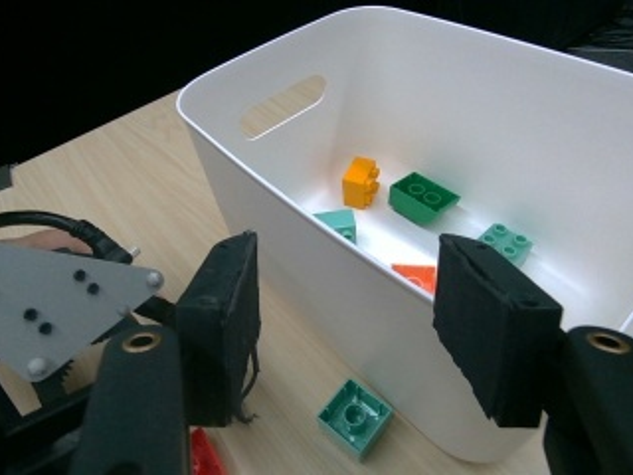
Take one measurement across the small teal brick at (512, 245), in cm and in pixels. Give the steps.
Actual size ≈ 3.1 cm
Opposite edges: (490, 230), (527, 255)
Apparent size = √((527 - 490)² + (255 - 230)²) = 45 px
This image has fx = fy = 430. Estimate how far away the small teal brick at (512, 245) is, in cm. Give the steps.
Distance = focal length · actual size / apparent size = 430 · 3.1 / 45 = 29.6 cm
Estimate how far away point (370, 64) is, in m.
0.341
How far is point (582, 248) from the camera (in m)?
0.287
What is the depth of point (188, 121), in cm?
23.0
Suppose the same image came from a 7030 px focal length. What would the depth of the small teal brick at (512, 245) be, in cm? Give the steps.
Distance = focal length · actual size / apparent size = 7030 · 3.1 / 45 = 484.3 cm
